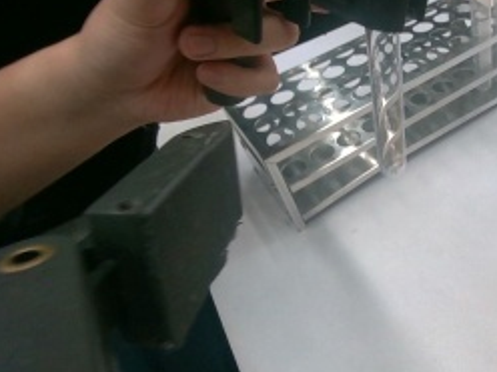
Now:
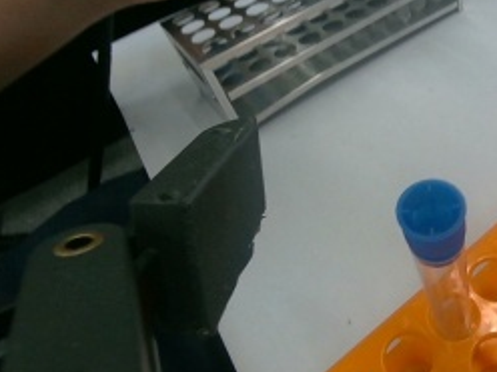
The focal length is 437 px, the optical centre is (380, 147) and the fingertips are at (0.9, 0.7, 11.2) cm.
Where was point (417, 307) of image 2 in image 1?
out of view
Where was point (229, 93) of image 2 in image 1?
[291, 185]
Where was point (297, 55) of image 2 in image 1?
[361, 144]
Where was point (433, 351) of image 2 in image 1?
out of view
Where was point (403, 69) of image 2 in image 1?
[467, 155]
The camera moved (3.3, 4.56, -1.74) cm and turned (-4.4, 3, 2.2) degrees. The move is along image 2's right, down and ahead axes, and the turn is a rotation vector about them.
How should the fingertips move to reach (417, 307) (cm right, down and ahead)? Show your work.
Match in image 1: out of view, so can't triangulate
Depth ≈ 17.0 cm
Right of the camera = (x - centre x) · depth / focal length = (417 - 380) · 17.0 / 437 = 1.4 cm
Down from the camera = (y - centre y) · depth / focal length = (307 - 147) · 17.0 / 437 = 6.2 cm
Offset = (right, down, depth) - fingertips = (1.4, 6.2, 17.0) - (0.9, 0.7, 11.2) = (0.5, 5.5, 5.8) cm
If I closed now, would that point be between the fingertips? no
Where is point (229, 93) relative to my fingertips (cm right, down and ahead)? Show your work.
Match in image 1: (291, 185)
Lens distortion: small
Corrected for the turn = (291, 185) rotated by (4.4, -3, -2.2) degrees = (268, 155)
Shift in y = 155 - 93 = 62 px
Pixels from centre = 155 - 147 = 8 px
Depth = (focal length · move down - pixels from centre · move ahead) / shift = (437 · 4.56 - 8 · (-1.74)) / 62 = (1992.72 - (-13.92)) / 62 = 2006.64 / 62 = 32.4 cm
Right of the camera = (x - centre x) · depth / focal length = (229 - 380) · 32.4 / 437 = -11.2 cm
Down from the camera = (y - centre y) · depth / focal length = (93 - 147) · 32.4 / 437 = -4.0 cm
Offset = (right, down, depth) - fingertips = (-11.2, -4.0, 32.4) - (0.9, 0.7, 11.2) = (-12.1, -4.7, 21.2) cm
If I closed now, would that point be between the fingertips? no
